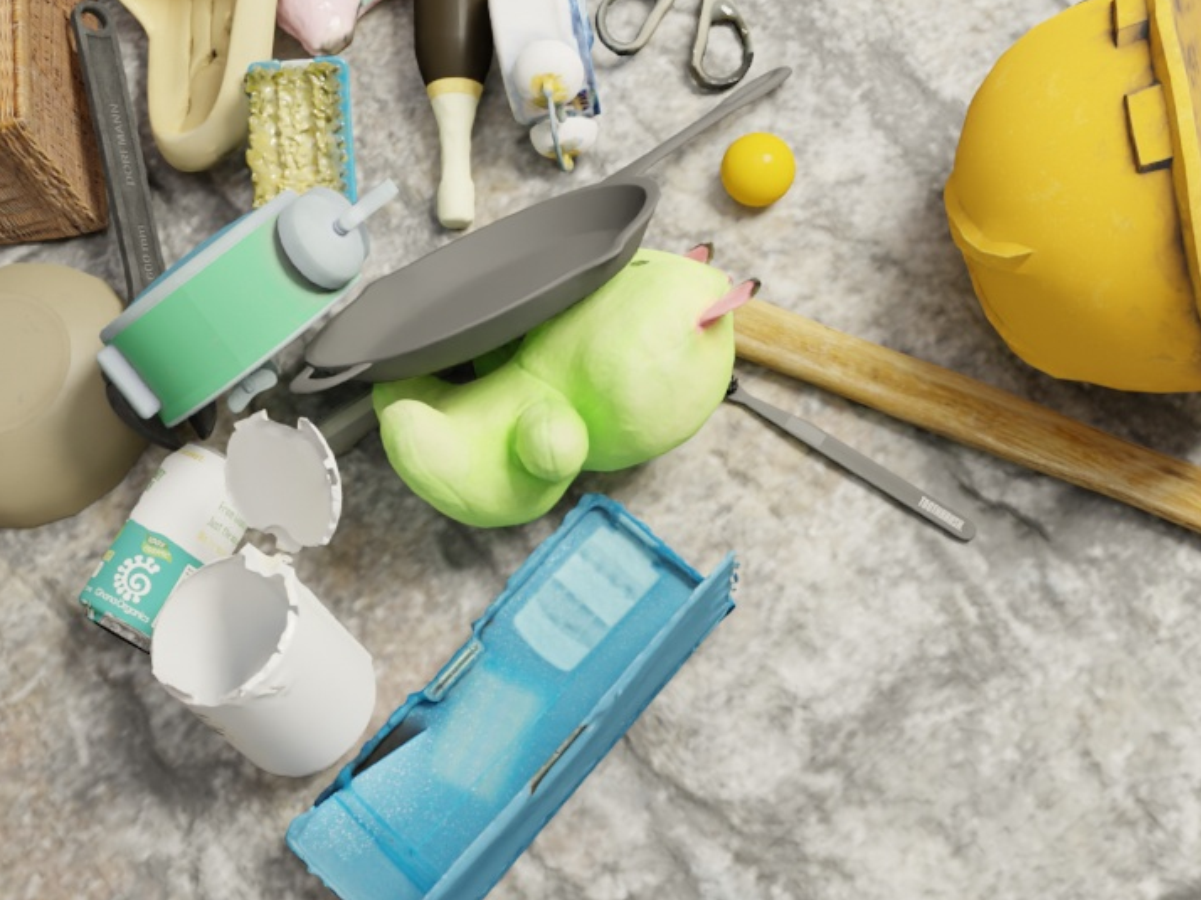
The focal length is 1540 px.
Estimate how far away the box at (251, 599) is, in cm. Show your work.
Opposite edges: (239, 419), (304, 777)
Physical span across the line of sight ≈ 16.9 cm
Span in the image = √((304 - 239)² + (777 - 419)²) = 364 px
Depth = focal length × physical span / span in the image = 1540 × 16.9 / 364 = 71.5 cm
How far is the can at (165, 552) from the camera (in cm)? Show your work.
Opposite edges: (222, 453), (109, 632)
Physical span across the line of sight ≈ 10.7 cm
Span in the image = √((222 - 109)² + (632 - 453)²) = 212 px
Depth = focal length × physical span / span in the image = 1540 × 10.7 / 212 = 77.7 cm
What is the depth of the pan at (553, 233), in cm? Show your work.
Opposite edges: (315, 338), (781, 84)
Physical span across the line of sight ≈ 27.4 cm
Span in the image = √((781 - 315)² + (338 - 84)²) = 531 px
Depth = focal length × physical span / span in the image = 1540 × 27.4 / 531 = 79.5 cm
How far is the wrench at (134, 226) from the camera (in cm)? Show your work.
Opposite edges: (72, 10), (185, 444)
Physical span across the line of sight ≈ 24.6 cm
Span in the image = √((185 - 72)² + (444 - 10)²) = 448 px
Depth = focal length × physical span / span in the image = 1540 × 24.6 / 448 = 84.6 cm
